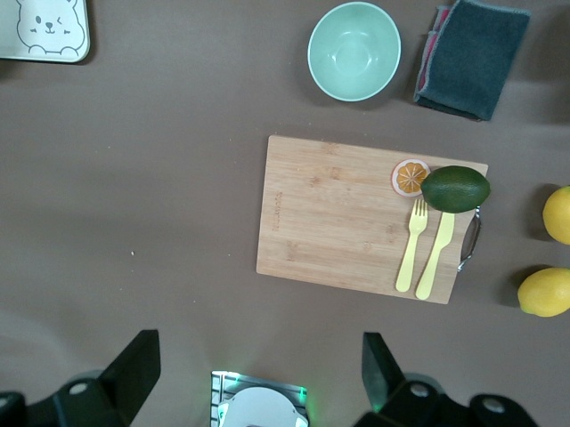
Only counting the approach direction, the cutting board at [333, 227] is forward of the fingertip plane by 40 cm.
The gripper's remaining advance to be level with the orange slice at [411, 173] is 36 cm.
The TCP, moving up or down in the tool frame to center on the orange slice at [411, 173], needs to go 8 cm up.
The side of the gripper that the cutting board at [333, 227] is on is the right.
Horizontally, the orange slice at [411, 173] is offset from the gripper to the right.
